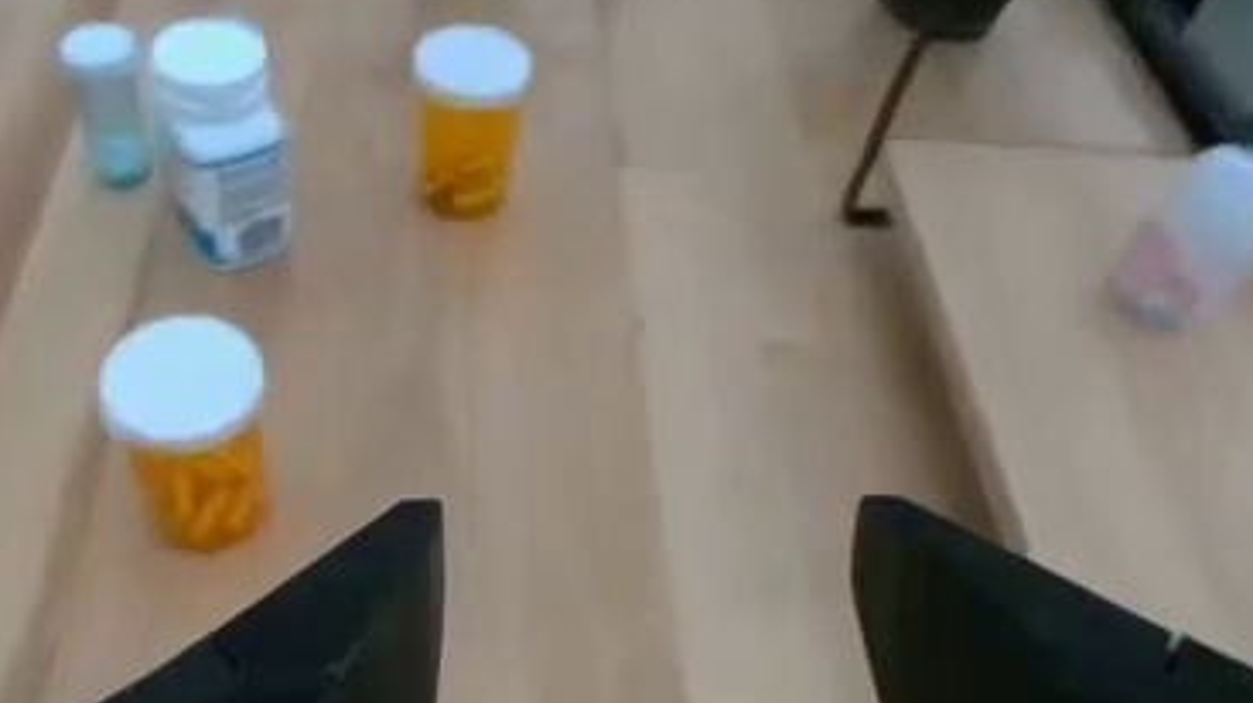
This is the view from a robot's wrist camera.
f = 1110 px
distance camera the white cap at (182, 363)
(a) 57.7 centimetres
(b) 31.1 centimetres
b
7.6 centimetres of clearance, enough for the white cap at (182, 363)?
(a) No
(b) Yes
b
